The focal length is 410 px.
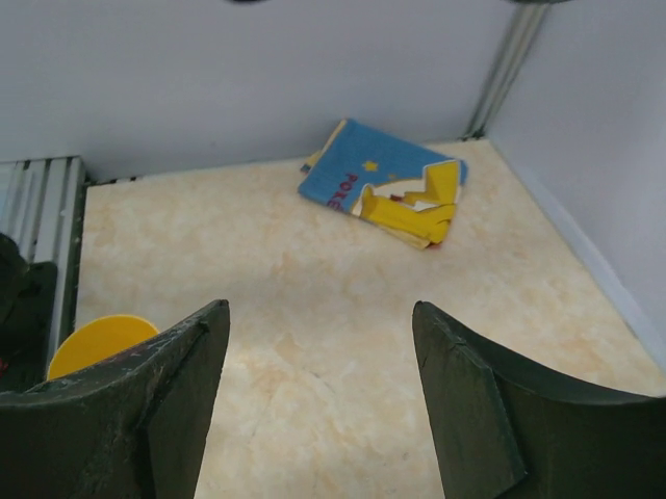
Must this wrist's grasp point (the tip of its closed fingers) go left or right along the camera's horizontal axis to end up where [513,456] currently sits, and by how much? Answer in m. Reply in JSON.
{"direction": "right", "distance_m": 0.036}

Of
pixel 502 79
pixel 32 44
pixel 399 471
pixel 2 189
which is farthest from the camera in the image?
pixel 502 79

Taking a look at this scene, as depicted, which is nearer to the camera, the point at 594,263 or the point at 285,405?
the point at 285,405

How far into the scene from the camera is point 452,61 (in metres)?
0.697

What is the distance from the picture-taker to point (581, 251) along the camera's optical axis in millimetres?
630

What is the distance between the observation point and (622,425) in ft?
0.152

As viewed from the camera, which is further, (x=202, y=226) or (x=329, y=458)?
(x=202, y=226)

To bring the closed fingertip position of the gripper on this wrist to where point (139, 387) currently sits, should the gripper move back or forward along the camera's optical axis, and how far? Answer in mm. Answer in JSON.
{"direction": "back", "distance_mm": 71}

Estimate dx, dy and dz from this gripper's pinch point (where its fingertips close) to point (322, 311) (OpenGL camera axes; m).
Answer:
(-0.010, -0.056, -0.379)

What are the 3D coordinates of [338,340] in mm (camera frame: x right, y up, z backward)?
(7, -109, -506)

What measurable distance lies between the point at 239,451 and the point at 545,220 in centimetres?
56.8

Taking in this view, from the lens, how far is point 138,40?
539mm

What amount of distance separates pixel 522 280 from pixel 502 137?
1.090 ft

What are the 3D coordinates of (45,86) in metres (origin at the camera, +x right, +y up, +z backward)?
(-0.396, 0.229, -0.555)

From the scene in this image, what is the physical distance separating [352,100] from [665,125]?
1.461 feet

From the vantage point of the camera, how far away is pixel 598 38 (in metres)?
0.567

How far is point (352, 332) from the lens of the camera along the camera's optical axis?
0.515 metres

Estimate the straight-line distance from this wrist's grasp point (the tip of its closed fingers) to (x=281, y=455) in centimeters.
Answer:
33.8

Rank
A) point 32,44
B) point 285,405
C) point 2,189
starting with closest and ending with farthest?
point 285,405 → point 32,44 → point 2,189

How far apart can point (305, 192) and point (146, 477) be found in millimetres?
569

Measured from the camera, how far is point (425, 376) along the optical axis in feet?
0.438

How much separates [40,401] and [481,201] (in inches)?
27.10

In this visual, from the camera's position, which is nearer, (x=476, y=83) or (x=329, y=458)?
(x=329, y=458)

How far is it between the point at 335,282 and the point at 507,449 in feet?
1.585

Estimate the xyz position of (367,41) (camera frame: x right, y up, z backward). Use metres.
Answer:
(0.054, 0.329, -0.629)

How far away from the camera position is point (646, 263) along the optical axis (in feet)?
1.805

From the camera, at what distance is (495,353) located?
0.095m
